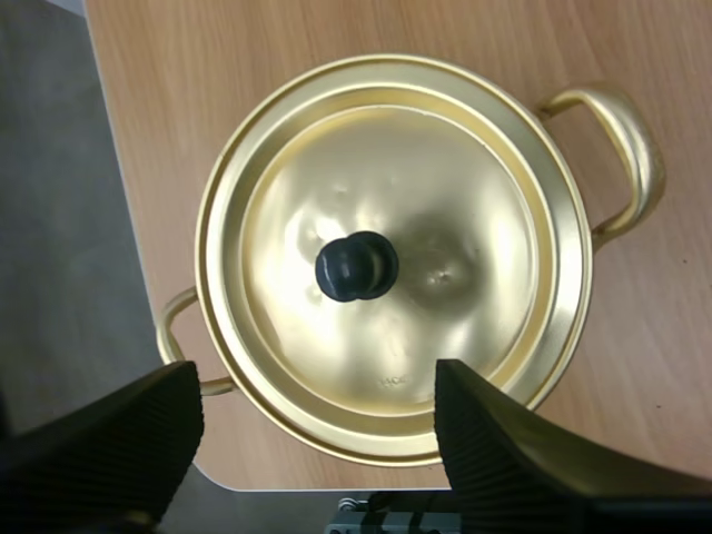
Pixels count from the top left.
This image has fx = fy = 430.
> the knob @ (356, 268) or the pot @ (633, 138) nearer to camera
the pot
